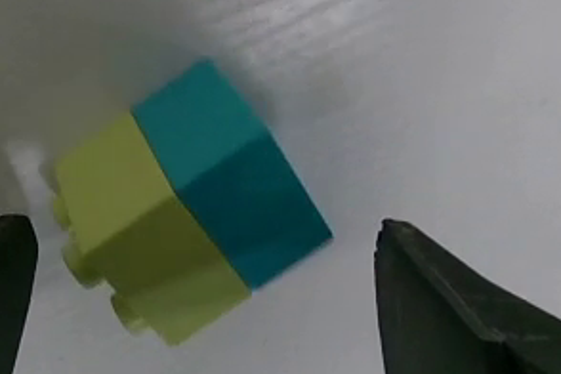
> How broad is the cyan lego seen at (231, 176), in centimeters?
1.9 cm.
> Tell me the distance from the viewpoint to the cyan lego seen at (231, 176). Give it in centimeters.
12.7 cm.
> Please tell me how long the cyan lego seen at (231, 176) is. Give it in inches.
1.7 in.
